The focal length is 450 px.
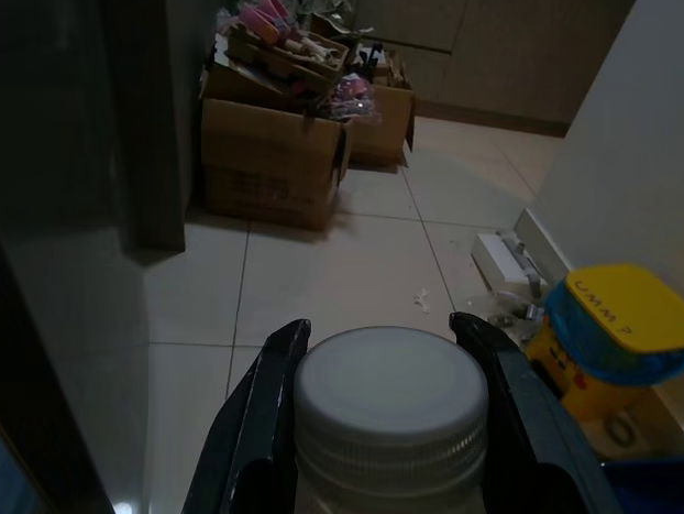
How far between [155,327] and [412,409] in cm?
103.3

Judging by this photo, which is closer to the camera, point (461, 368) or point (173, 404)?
point (461, 368)

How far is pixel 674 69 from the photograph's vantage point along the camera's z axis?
995 mm

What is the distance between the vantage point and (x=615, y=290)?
0.93 m

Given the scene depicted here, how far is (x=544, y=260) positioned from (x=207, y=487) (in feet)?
4.92

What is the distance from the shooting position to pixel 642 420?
1.01 meters

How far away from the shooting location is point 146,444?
819 millimetres

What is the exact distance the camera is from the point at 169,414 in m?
0.86

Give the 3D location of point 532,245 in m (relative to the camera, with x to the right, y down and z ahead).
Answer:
(0.631, -0.037, 1.476)

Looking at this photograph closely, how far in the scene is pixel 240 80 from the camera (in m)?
1.15

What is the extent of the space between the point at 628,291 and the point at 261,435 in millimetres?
1064

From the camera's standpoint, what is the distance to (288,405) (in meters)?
0.07

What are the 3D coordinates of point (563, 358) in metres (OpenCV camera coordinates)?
(0.486, 0.221, 0.978)

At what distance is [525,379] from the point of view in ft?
0.25

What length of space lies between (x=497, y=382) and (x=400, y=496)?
0.03 meters

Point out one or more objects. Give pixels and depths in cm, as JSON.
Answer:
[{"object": "white screw cap", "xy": [388, 396], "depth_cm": 7.4}]

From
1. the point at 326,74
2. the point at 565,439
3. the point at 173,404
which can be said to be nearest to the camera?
the point at 565,439

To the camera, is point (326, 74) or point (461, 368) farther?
point (326, 74)
